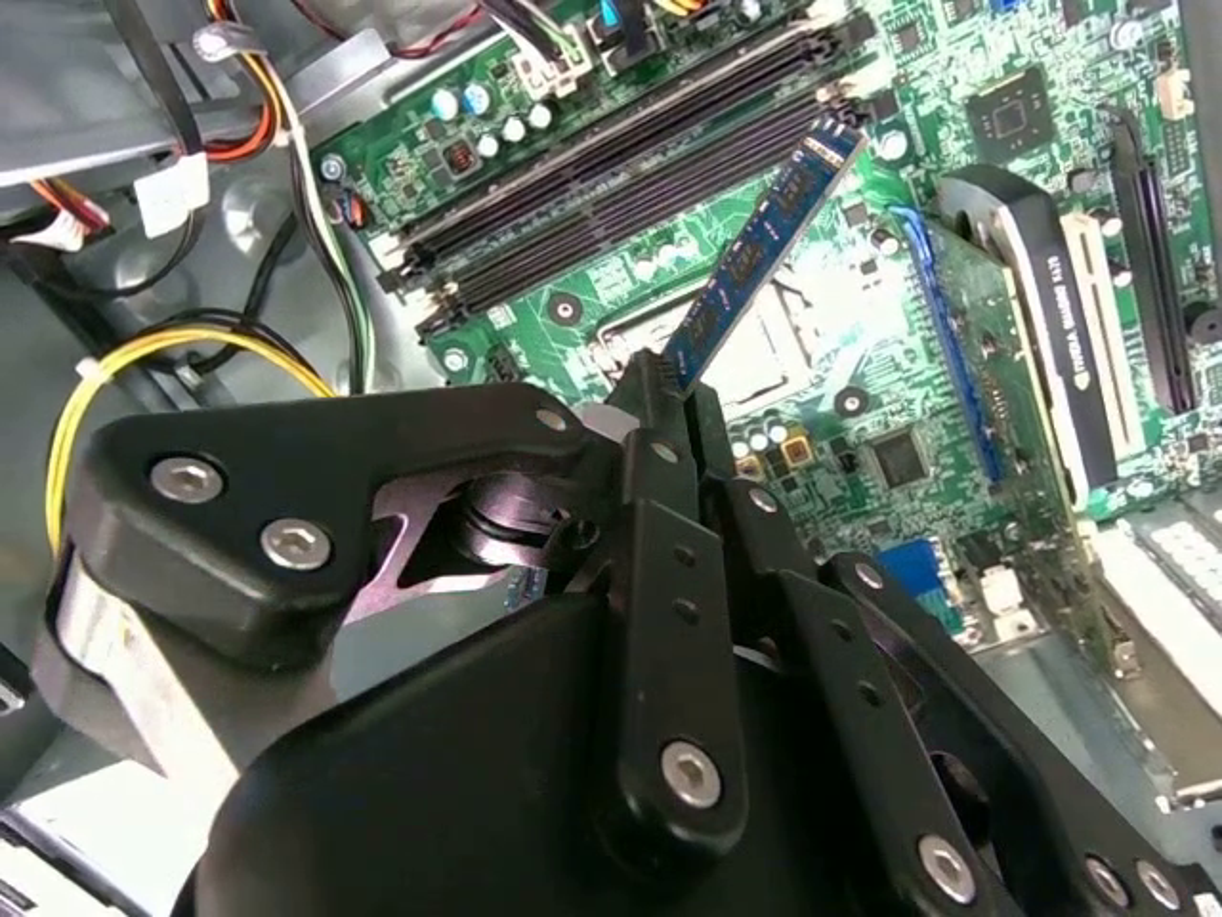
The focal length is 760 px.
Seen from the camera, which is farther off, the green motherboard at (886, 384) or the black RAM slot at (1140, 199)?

The green motherboard

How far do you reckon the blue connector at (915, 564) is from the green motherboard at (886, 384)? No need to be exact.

Around 7 centimetres

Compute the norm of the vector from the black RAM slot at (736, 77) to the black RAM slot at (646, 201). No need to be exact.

Around 4 centimetres

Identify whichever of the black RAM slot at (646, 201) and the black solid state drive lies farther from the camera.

The black RAM slot

